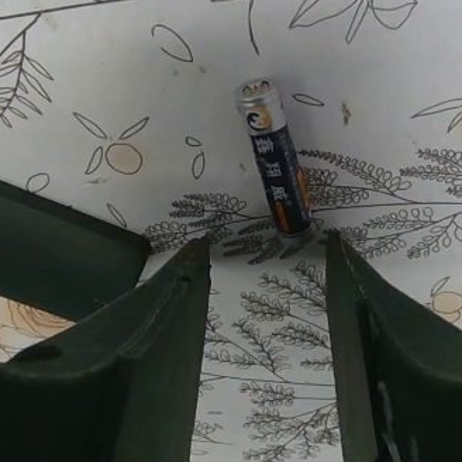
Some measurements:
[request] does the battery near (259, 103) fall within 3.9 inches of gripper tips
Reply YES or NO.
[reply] YES
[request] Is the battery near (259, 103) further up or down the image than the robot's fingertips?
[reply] up
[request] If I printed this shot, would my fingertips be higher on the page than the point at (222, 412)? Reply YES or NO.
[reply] YES
